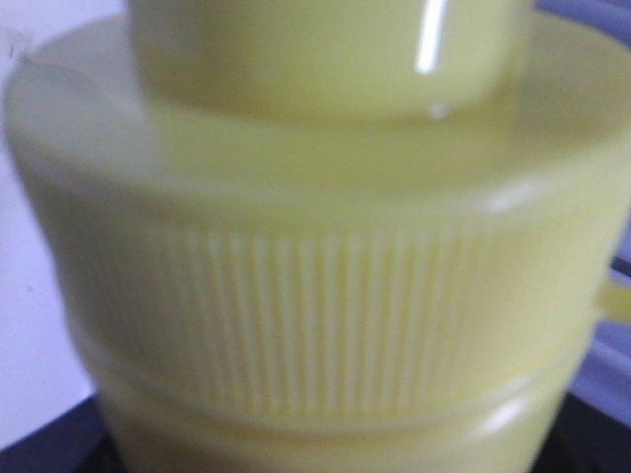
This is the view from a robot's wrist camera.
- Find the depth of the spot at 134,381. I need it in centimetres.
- Measured from the camera, the spot at 134,381 is 10.2 centimetres away.
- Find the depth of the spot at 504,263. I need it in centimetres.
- Measured from the camera, the spot at 504,263 is 11.6 centimetres away.
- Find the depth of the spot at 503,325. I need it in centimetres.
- Measured from the camera, the spot at 503,325 is 10.6 centimetres away.
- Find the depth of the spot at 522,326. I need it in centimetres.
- Measured from the camera, the spot at 522,326 is 11.5 centimetres away.
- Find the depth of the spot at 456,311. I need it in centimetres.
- Measured from the camera, the spot at 456,311 is 9.6 centimetres away.
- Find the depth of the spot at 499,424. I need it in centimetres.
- Measured from the camera, the spot at 499,424 is 7.1 centimetres away.
